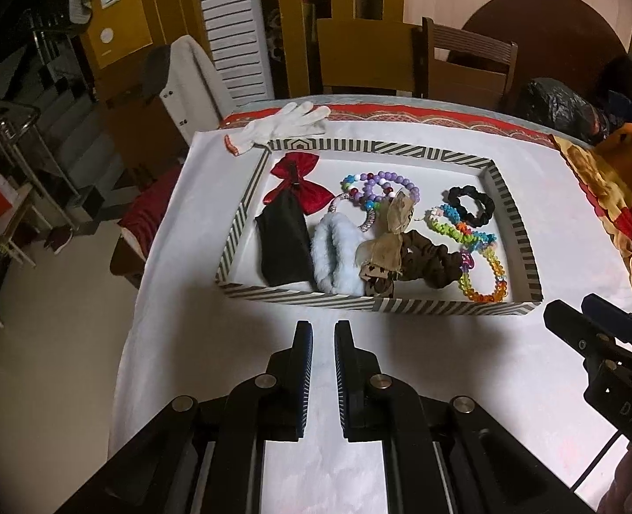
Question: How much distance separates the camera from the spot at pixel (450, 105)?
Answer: 48.1 centimetres

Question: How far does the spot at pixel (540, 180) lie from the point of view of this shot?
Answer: 34.6 centimetres

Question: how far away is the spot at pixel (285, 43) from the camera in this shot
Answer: 74.2 centimetres

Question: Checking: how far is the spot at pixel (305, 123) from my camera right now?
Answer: 42.7 centimetres

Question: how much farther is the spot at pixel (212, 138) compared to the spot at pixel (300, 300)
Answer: 19.5 centimetres

